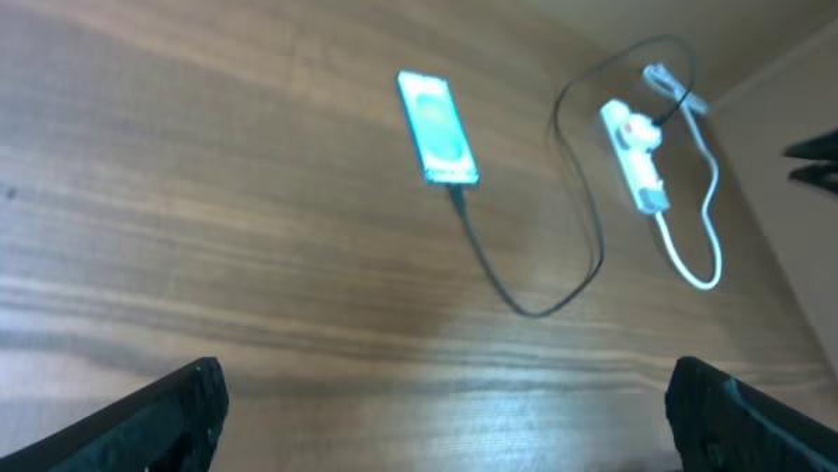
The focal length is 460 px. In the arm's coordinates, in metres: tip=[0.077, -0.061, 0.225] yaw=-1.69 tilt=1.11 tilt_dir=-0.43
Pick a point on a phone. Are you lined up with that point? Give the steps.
Phone: pixel (441, 141)
Spot straight below the gripper: (232, 461)
Gap right in the picture ≈ 0.137 m
Gap up in the picture ≈ 0.320 m
Picture right, in the arm's axes = (cos(yaw), sin(yaw)) = (cos(-1.69), sin(-1.69)) = (-0.119, -0.993)
Picture up, in the arm's axes = (-sin(yaw), cos(yaw)) = (0.993, -0.119)
Move = gap right × picture right + gap up × picture up = 0.137 × (-0.119, -0.993) + 0.320 × (0.993, -0.119) = (0.301, -0.174) m
New position = tip + move = (0.077, -0.061) + (0.301, -0.174) = (0.378, -0.235) m
Distance to move = √(0.301² + (-0.174)²) = 0.348 m
Lined up (within 0.02 m)? 0.348 ≥ 0.02, so no
